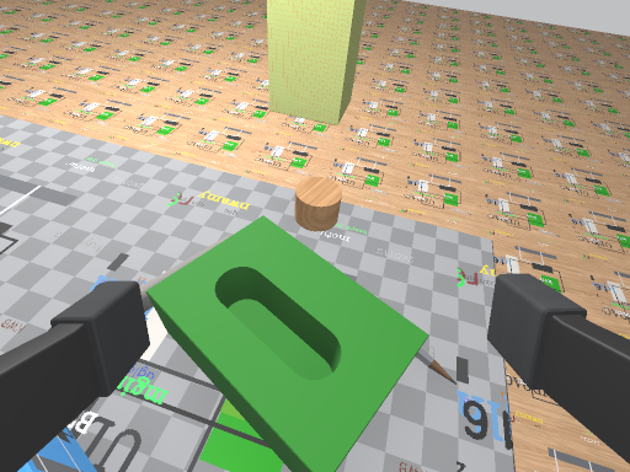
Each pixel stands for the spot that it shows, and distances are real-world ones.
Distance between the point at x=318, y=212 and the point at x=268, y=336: 119 millimeters
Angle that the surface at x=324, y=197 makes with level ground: 0°
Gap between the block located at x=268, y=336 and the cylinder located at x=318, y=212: 51 millimeters
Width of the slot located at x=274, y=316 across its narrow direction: 31 millimeters
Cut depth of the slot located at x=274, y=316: 39 millimeters
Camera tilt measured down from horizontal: 47°
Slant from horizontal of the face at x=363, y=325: 0°
